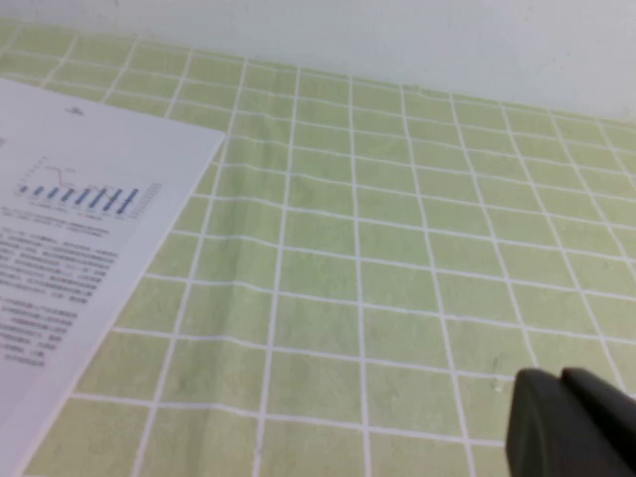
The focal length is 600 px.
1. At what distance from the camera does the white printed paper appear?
37.2 centimetres
